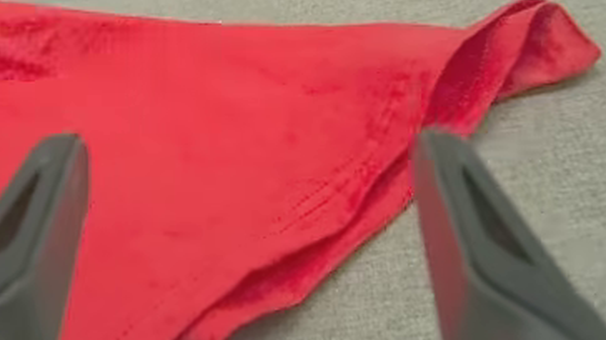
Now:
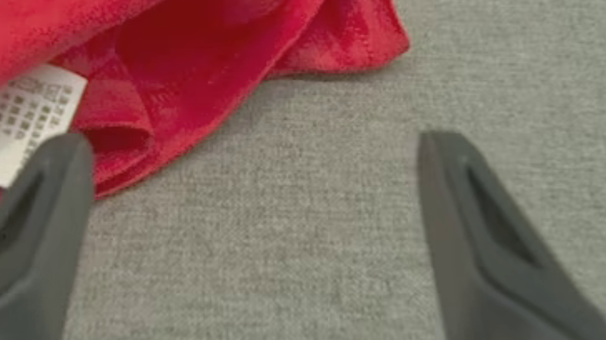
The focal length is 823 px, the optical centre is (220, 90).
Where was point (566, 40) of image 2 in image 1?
out of view
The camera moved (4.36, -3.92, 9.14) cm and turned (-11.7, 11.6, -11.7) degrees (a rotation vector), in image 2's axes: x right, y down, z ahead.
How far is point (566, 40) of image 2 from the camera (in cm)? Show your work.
In image 1: out of view, so can't triangulate
Depth by eye ≈ 22.7 cm
